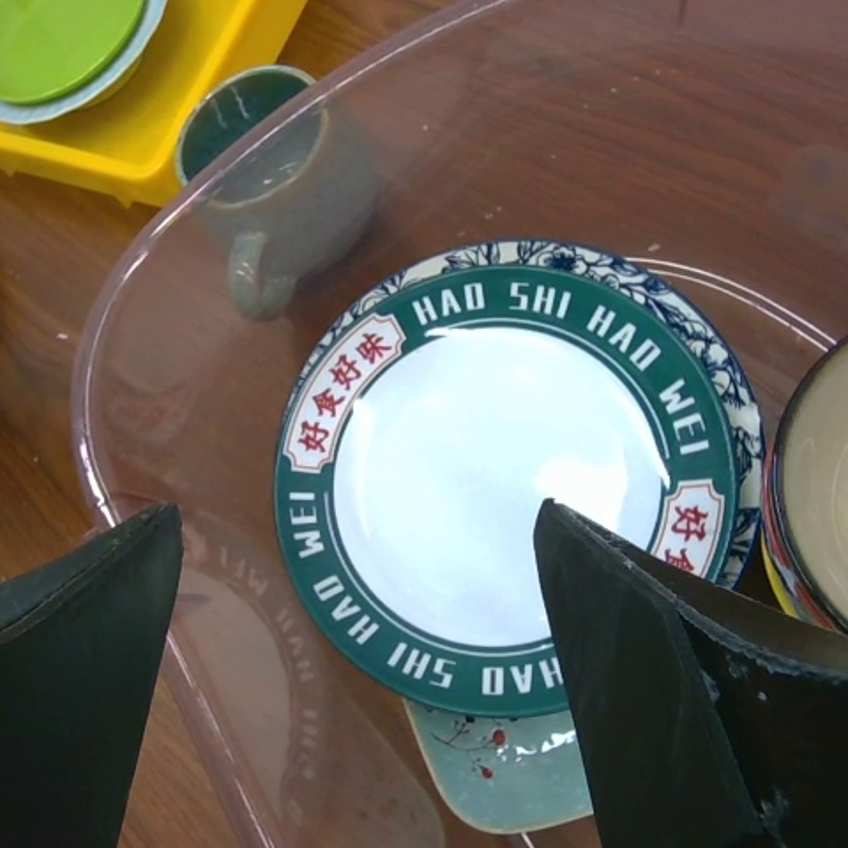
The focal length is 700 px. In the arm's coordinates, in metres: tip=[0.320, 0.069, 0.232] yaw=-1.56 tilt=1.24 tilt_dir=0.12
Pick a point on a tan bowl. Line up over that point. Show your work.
Tan bowl: pixel (845, 440)
Spot straight below the gripper: (470, 603)
Gap right in the image ~ 0.134 m
Gap up in the image ~ 0.042 m
Image right, in the arm's axes = (cos(yaw), sin(yaw)) = (cos(-1.56), sin(-1.56)) = (0.011, -1.000)
Image up, in the arm's axes = (-sin(yaw), cos(yaw)) = (1.000, 0.011)
Move = gap right * image right + gap up * image up = 0.134 * (0.011, -1.000) + 0.042 * (1.000, 0.011) = (0.043, -0.134) m
New position = tip + move = (0.320, 0.069) + (0.043, -0.134) = (0.363, -0.065) m
Length of the move = sqrt(0.043**2 + (-0.134)**2) = 0.141 m
Already lined up (within 0.02 m)? 0.141 >= 0.02, so no
